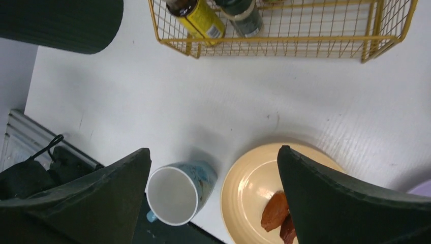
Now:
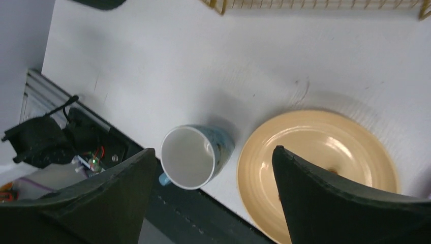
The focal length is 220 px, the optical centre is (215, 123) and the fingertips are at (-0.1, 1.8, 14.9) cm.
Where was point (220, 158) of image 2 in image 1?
[202, 194]
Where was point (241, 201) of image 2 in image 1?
[225, 226]
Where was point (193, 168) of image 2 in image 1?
[178, 206]
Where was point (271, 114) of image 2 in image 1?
[248, 145]
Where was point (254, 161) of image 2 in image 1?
[236, 191]
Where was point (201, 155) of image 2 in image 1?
[184, 193]
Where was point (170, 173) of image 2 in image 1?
[157, 211]
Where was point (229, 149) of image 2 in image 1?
[212, 182]
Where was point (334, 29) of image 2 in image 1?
[294, 72]
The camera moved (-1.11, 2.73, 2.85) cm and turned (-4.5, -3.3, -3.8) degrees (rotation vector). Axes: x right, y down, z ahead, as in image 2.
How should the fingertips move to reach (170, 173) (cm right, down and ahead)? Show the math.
In image 1: (157, 211)
Lens distortion: small, but the parallax is too slight for a reliable depth
Depth: about 29.0 cm
Right of the camera = (x - centre x) * depth / focal length = (170 - 215) * 29.0 / 220 = -5.9 cm
Down from the camera = (y - centre y) * depth / focal length = (173 - 123) * 29.0 / 220 = 6.6 cm
From the fingertips = (right, down, depth) - fingertips = (-5.9, 6.6, 29.0) - (-0.1, 1.8, 14.9) = (-5.8, 4.8, 14.1) cm
Between the fingers? no
